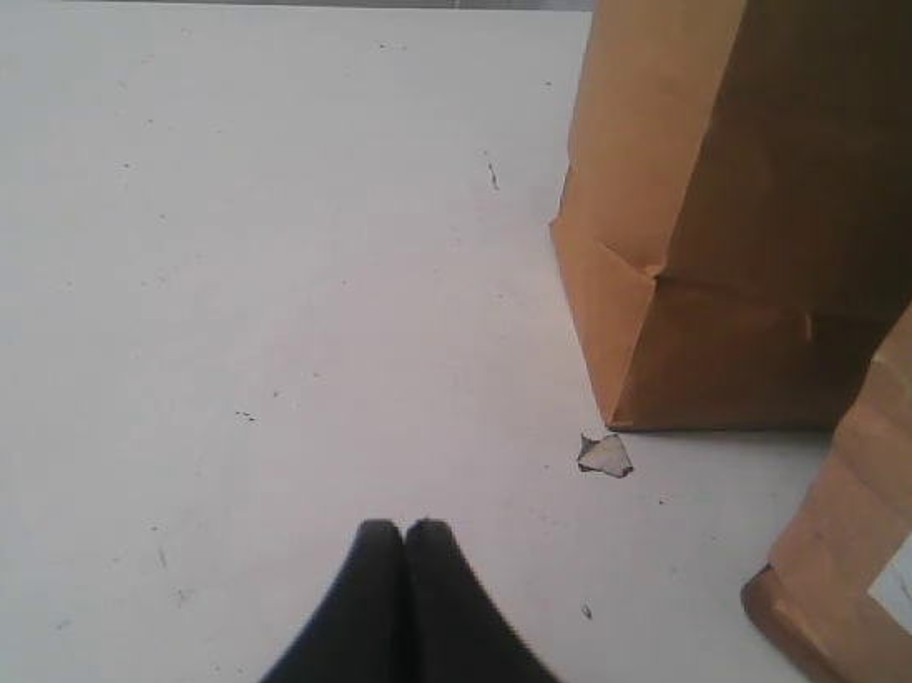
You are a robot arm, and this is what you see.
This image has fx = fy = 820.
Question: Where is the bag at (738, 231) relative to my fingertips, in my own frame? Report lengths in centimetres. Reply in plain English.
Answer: To get to the bag at (738, 231): 10.7 centimeters right, 2.0 centimeters up and 15.5 centimeters forward.

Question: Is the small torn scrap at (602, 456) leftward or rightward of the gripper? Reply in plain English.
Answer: The small torn scrap at (602, 456)? right.

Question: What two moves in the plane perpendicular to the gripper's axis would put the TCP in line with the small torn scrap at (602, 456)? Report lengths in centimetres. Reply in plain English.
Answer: The alignment correction needed for the small torn scrap at (602, 456) in gripper coordinates is 7.9 centimeters right and 7.2 centimeters down.

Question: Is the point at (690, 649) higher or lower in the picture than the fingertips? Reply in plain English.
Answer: In the picture, the point at (690, 649) appears lower than the fingertips.

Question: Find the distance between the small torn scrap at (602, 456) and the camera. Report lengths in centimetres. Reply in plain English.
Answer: Roughly 31.3 centimeters from the viewpoint.

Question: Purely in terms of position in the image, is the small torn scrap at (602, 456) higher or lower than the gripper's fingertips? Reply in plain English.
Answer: The small torn scrap at (602, 456) is higher in the image.

